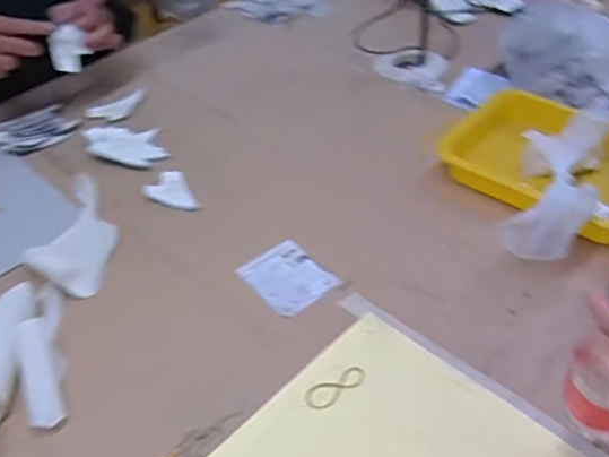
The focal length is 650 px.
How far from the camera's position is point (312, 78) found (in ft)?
3.19

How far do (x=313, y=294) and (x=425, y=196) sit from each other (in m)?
0.20

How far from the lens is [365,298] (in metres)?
0.66

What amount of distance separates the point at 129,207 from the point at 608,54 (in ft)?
2.12

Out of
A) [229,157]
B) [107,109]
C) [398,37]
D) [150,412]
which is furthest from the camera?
[398,37]

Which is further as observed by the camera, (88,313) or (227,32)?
(227,32)

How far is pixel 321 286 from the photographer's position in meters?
0.66

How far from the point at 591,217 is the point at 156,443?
0.48 m

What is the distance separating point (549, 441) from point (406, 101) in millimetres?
520

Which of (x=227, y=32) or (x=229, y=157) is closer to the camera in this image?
(x=229, y=157)

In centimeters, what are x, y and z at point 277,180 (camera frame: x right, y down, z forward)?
(-3.2, -5.8, 78.5)

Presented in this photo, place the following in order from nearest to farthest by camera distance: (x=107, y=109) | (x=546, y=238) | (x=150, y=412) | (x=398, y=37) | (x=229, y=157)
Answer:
(x=150, y=412) → (x=546, y=238) → (x=229, y=157) → (x=107, y=109) → (x=398, y=37)

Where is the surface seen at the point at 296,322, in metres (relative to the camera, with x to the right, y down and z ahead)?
(-0.007, 0.092, 0.631)

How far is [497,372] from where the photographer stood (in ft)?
1.88

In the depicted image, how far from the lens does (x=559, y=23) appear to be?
2.853 ft

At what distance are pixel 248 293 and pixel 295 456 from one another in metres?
0.18

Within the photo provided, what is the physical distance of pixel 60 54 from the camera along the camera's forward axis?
846 millimetres

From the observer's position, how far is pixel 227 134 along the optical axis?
86.5 cm

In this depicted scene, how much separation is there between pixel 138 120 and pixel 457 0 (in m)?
0.65

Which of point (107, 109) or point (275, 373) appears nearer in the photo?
point (275, 373)

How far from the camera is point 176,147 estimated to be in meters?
0.84

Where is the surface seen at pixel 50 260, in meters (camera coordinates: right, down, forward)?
(-0.259, 0.033, 0.679)

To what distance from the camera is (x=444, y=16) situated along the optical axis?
1157 millimetres
